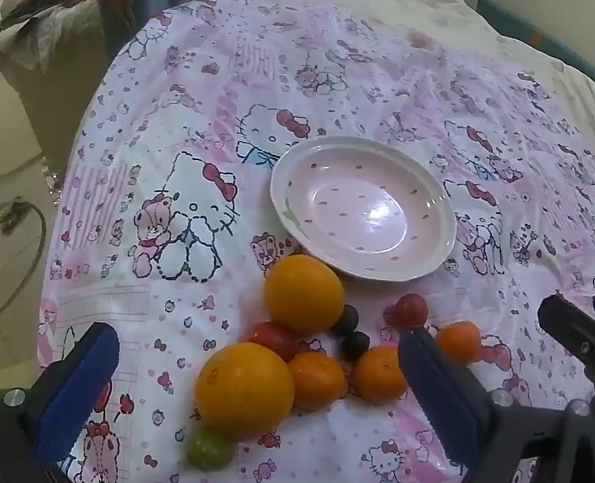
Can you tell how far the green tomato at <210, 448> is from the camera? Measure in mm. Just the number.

161

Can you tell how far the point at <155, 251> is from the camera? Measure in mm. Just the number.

251

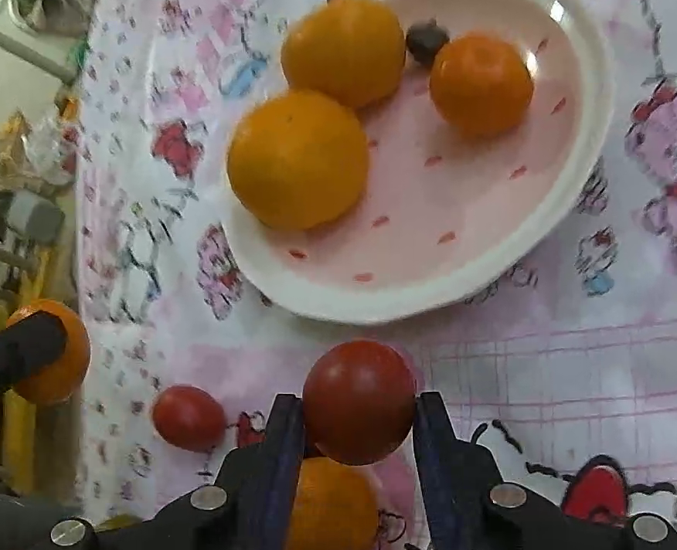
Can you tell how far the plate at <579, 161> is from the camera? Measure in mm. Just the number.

142

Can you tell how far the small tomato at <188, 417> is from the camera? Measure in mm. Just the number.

213

